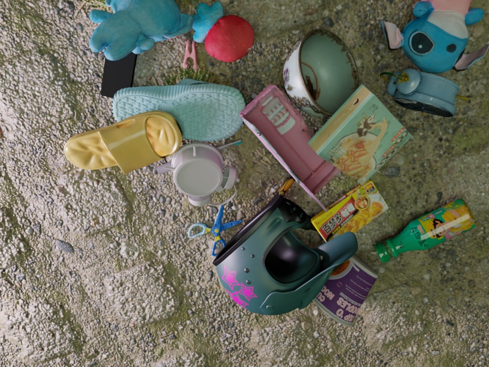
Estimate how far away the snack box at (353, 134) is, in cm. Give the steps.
Edges: (326, 161), (383, 104)
Physical size ≈ 15.3 cm
Apparent size = √((383 − 326)² + (161 − 104)²) = 81 px
Focal length ≈ 470 px
Distance from the camera = focal length × physical size / apparent size = 470 × 15.3 / 81 = 88.8 cm
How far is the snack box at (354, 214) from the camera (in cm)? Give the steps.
Edges: (319, 234), (379, 192)
Physical size ≈ 15.4 cm
Apparent size = √((379 − 319)² + (234 − 192)²) = 73 px
Distance from the camera = focal length × physical size / apparent size = 470 × 15.4 / 73 = 99.2 cm
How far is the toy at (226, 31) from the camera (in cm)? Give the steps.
Edges: (192, 14), (247, 52)
Physical size ≈ 12.5 cm
Apparent size = √((247 − 192)² + (52 − 14)²) = 67 px
Distance from the camera = focal length × physical size / apparent size = 470 × 12.5 / 67 = 87.7 cm
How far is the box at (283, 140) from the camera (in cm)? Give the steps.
Edges: (241, 111), (326, 210)
Physical size ≈ 24.5 cm
Apparent size = √((326 − 241)² + (210 − 111)²) = 130 px
Distance from the camera = focal length × physical size / apparent size = 470 × 24.5 / 130 = 88.6 cm
